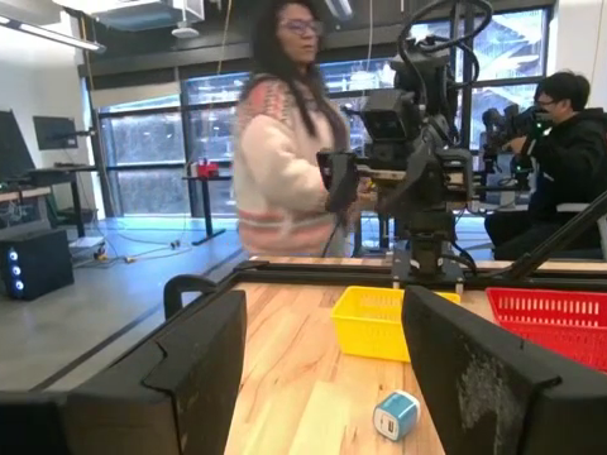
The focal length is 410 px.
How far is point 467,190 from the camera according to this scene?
425 mm

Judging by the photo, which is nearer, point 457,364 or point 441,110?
point 457,364

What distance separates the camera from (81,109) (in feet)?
15.886

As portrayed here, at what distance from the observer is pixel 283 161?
3.355 feet

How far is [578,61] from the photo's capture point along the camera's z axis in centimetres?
350.3

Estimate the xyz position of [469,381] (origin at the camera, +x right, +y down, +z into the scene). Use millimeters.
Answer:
(30, 28, 75)

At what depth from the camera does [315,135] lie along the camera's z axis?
112.8 centimetres

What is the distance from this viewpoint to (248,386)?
46.2 cm

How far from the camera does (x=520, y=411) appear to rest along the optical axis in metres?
0.062

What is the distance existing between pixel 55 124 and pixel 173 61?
5.031 feet

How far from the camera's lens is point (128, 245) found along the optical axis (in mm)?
4445

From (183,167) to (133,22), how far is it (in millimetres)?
1657

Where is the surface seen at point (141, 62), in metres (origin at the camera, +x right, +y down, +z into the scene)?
(-1.909, -1.936, 4.749)

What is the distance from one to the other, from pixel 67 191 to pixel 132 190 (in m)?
0.817

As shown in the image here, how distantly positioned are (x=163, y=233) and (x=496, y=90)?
12.670 ft

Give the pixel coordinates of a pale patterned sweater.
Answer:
[287,157]

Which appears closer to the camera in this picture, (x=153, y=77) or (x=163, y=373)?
(x=163, y=373)

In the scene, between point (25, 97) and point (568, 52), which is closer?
point (568, 52)
